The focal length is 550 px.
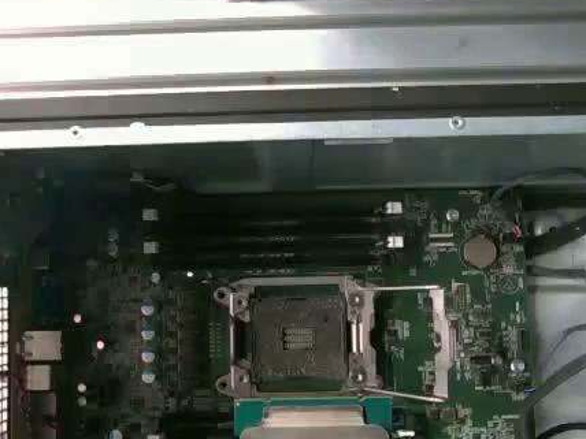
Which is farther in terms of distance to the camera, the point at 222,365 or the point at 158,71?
the point at 158,71

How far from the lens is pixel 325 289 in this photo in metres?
0.337

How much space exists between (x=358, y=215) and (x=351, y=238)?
0.050ft

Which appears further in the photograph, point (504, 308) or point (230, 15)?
point (230, 15)

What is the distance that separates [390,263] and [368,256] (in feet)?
0.047

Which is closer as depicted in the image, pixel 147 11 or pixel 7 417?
pixel 7 417

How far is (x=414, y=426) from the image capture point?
328 mm

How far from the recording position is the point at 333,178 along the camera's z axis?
0.316 m

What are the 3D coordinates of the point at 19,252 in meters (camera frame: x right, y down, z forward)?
(-0.146, 0.018, 0.285)

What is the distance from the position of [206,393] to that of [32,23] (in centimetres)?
28.8

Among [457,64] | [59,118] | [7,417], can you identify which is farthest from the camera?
[457,64]

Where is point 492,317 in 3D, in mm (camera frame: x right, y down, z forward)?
(123, 61, 336)

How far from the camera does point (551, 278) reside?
0.355 metres

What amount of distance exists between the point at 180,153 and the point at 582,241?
26.9 cm

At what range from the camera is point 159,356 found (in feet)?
1.085

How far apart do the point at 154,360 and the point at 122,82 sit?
192mm

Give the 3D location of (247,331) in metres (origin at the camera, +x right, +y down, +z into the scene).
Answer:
(-0.028, 0.069, 0.332)

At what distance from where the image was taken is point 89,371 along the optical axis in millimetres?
330

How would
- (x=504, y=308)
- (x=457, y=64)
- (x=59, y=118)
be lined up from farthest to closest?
(x=457, y=64) → (x=504, y=308) → (x=59, y=118)

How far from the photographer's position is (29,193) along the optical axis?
0.893 feet

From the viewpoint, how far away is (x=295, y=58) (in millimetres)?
383

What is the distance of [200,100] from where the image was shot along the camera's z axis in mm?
199

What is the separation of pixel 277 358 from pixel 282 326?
0.020 m
